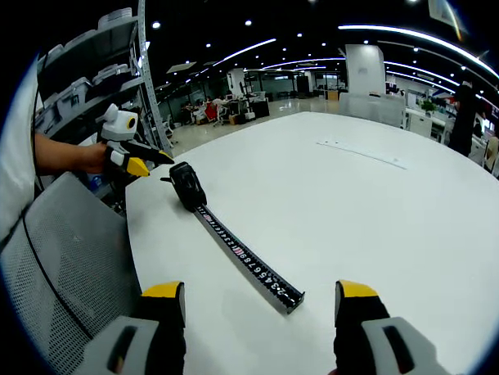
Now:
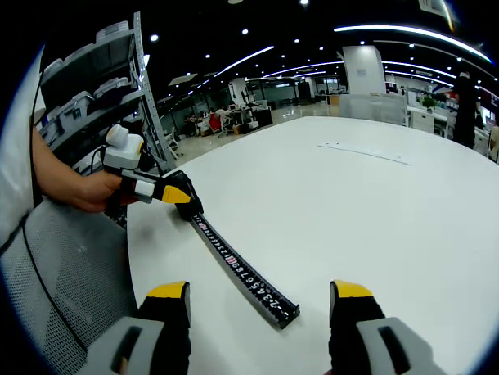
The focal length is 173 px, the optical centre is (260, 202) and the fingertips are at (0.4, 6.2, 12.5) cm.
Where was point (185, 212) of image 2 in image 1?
[188, 203]
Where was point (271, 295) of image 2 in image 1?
[278, 284]
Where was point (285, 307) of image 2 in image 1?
[291, 294]
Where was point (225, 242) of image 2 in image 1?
[231, 234]
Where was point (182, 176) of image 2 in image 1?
[187, 168]
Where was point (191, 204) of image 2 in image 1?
[194, 195]
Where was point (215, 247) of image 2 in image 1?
[222, 238]
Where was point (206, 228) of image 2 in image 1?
[211, 219]
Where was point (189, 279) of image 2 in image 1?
[187, 275]
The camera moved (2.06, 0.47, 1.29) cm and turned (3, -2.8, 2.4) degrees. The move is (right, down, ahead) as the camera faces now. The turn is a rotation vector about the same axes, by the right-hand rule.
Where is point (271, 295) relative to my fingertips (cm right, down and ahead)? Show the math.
Same point in image 1: (278, 284)
Lens distortion: noticeable, but triangulation still works here
Corrected for the turn = (278, 284) rotated by (-3, 2.8, -2.4) degrees = (291, 295)
Disparity in x = 291 − 271 = 20 px
Pixels from centre = 291 − 260 = 31 px
Depth = (focal length × move right − pixels from centre × move ahead) / disparity = (173 × 2.06 − 31 × 1.29) / 20 = (356.38 − 39.99) / 20 = 316.39 / 20 = 15.8 cm
Right of the camera ≈ 1.2 cm
Down from the camera ≈ 9.5 cm
From the fingertips = (right, down, depth) − fingertips = (1.2, 9.5, 15.8) − (0.4, 6.2, 12.5) = (0.8, 3.3, 3.3) cm
Between the fingers? no
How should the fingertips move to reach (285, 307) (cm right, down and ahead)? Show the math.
Same point in image 1: (291, 294)
Lens distortion: too large to triangulate
Depth by eye ≈ 13.8 cm
Right of the camera ≈ 2.3 cm
Down from the camera ≈ 9.7 cm
From the fingertips = (right, down, depth) − fingertips = (2.3, 9.7, 13.8) − (0.4, 6.2, 12.5) = (1.9, 3.5, 1.3) cm
Between the fingers? no
